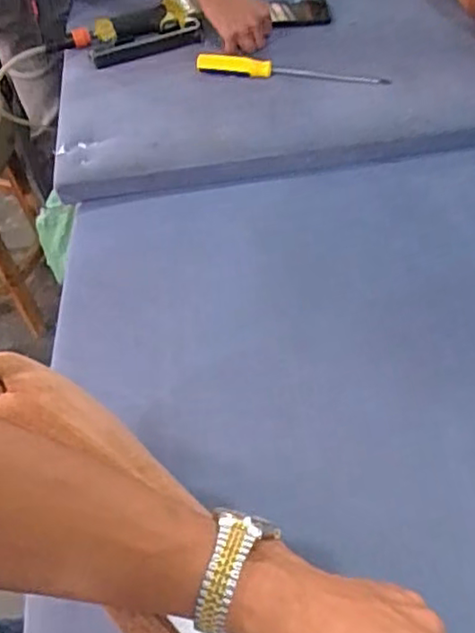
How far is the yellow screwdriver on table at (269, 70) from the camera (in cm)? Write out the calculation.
Endpoints: (196, 61), (389, 84)
Real span ≈ 28.6 cm
Span in pixels = √((389 - 196)² + (84 - 61)²) = 194 px
Focal length ≈ 620 px
Depth = focal length · real span / span in pixels = 620 · 28.6 / 194 = 91.4 cm
